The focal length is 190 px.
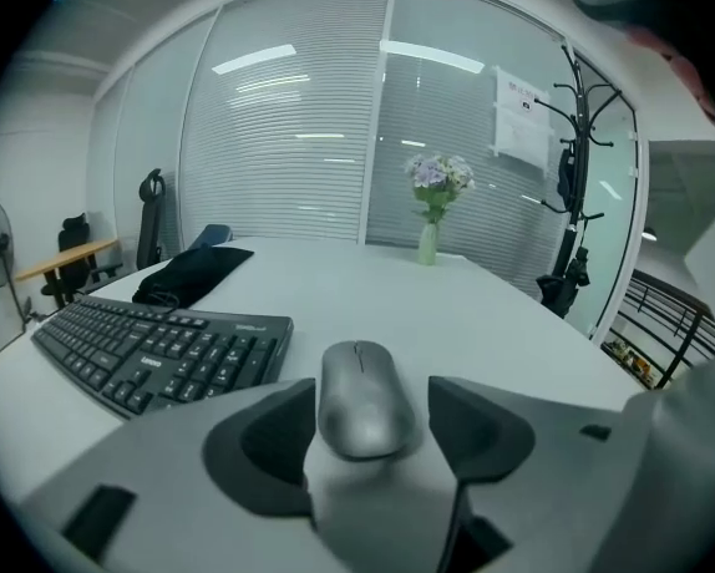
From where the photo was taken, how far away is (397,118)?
0.602 m

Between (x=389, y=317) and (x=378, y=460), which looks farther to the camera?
(x=389, y=317)

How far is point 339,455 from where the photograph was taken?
91 millimetres

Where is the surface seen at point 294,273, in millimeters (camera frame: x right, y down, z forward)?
(-130, -27, 380)

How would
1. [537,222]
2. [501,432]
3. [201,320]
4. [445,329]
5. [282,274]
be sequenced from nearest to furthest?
[501,432] < [201,320] < [445,329] < [282,274] < [537,222]

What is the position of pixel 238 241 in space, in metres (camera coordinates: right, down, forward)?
(-0.491, -0.187, 0.703)

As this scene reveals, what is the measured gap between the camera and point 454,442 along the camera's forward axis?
0.197ft

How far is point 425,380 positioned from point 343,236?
2.385 feet

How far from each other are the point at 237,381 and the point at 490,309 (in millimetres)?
359

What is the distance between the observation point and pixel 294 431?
66mm

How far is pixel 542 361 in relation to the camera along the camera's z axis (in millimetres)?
156

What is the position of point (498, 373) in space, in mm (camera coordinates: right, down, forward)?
(142, 88, 150)

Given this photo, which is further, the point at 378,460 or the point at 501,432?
the point at 378,460

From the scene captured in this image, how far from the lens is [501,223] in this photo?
0.707 meters

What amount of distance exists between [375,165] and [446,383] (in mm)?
817

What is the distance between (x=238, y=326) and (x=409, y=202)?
76.5cm

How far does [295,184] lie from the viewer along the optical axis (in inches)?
28.84

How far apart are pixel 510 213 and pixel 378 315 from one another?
0.891 m

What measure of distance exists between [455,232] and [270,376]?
0.859 m

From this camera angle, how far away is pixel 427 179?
395 millimetres

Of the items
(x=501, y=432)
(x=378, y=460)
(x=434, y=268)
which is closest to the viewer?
(x=501, y=432)

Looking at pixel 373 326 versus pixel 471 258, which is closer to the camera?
pixel 373 326

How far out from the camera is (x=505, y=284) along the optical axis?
0.428 metres
